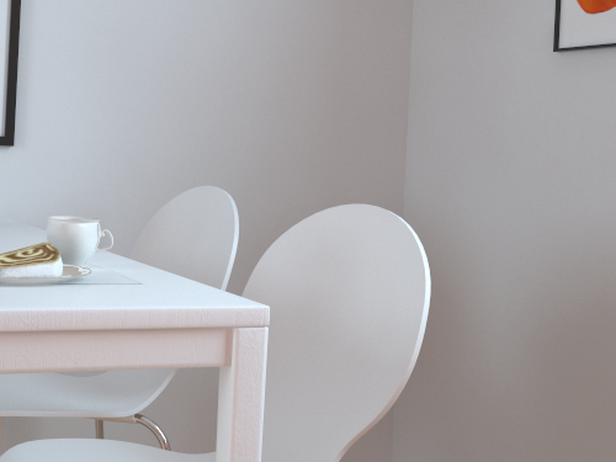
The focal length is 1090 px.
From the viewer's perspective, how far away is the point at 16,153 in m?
2.40

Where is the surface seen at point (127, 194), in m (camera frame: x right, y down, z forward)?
(-0.42, -0.09, 2.53)

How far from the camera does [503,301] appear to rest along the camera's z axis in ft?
8.41

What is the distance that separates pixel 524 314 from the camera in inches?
98.5

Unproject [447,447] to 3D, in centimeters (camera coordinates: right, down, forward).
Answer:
(33, 52, 274)

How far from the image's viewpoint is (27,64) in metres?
2.39

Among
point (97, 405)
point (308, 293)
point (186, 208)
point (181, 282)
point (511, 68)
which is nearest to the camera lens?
point (181, 282)

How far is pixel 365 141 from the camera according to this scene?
9.30 ft

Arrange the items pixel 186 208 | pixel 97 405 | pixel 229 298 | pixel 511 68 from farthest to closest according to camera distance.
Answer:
pixel 511 68, pixel 186 208, pixel 97 405, pixel 229 298

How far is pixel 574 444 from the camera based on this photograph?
2.37 meters

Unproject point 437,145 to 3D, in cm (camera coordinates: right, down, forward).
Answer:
(32, -21, 278)

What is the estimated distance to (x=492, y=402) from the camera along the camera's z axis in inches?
102

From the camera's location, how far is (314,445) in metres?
1.71

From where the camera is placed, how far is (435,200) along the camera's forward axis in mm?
2786

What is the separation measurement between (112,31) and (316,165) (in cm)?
63

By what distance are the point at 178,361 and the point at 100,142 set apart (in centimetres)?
135

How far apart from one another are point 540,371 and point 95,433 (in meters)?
1.01

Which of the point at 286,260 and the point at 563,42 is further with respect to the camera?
the point at 563,42

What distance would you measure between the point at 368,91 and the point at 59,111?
2.70 feet

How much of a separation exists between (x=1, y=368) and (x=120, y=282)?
28 cm

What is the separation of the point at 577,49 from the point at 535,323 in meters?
0.60

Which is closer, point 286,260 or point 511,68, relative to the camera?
point 286,260

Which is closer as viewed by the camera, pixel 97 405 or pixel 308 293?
pixel 308 293
